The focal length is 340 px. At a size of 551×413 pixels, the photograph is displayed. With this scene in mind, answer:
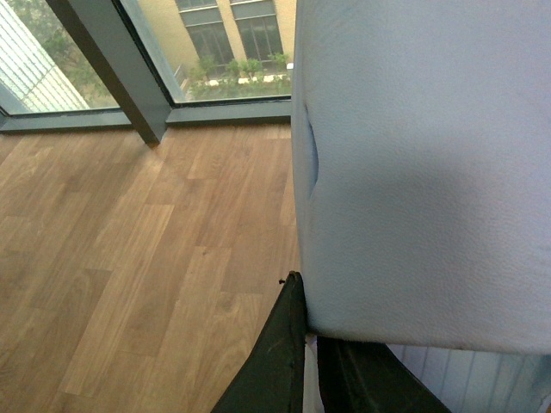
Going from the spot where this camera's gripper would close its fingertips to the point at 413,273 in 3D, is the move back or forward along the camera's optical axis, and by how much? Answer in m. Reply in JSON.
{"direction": "back", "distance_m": 0.037}

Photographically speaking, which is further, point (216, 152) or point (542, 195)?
point (216, 152)

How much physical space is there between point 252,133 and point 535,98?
107.7 centimetres

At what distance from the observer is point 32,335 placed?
844 mm

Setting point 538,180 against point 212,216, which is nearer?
point 538,180

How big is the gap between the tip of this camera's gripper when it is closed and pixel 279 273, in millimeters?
697

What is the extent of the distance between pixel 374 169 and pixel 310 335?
0.040 m

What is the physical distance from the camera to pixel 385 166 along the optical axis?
6.7 cm

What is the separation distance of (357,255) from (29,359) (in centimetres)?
100.9

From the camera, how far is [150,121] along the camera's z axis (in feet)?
4.018

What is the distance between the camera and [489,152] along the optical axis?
0.063 m

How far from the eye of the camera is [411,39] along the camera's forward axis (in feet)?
0.234

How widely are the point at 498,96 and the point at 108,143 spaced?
140.4cm

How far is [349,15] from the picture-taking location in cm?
7.8

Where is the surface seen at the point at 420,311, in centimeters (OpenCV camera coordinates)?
(2.7, 1.9, 6.5)

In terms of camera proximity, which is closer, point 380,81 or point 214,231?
point 380,81

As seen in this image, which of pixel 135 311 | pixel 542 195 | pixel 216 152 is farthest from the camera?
pixel 216 152

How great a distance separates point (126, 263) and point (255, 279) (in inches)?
14.52

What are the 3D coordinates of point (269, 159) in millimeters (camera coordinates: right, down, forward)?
(-18, -150, 1023)

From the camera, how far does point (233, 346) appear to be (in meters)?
0.706

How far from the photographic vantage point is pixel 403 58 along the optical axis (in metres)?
0.071

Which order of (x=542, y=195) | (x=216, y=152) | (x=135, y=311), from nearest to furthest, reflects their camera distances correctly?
1. (x=542, y=195)
2. (x=135, y=311)
3. (x=216, y=152)

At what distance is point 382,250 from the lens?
0.067 m

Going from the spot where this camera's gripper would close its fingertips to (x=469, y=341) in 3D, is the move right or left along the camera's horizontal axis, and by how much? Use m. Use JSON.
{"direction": "right", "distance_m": 0.027}

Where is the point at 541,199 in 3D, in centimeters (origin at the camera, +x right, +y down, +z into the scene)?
(4.7, -0.2, 6.0)

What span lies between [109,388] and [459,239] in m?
0.843

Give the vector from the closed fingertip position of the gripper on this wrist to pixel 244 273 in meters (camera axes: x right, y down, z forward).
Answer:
(-0.080, 0.127, 0.709)
